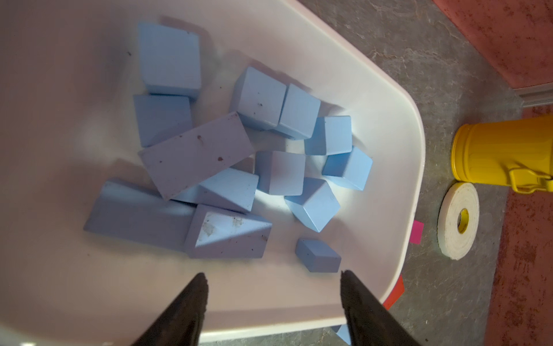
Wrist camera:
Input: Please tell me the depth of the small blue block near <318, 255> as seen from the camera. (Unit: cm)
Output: 16.4
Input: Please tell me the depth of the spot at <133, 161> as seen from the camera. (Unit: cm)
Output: 12.6
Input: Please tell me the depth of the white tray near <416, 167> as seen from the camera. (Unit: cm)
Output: 16.5
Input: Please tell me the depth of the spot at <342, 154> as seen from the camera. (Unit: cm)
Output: 18.0
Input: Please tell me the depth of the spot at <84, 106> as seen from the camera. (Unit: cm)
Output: 11.6
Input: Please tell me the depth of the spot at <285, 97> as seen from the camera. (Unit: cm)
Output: 13.9
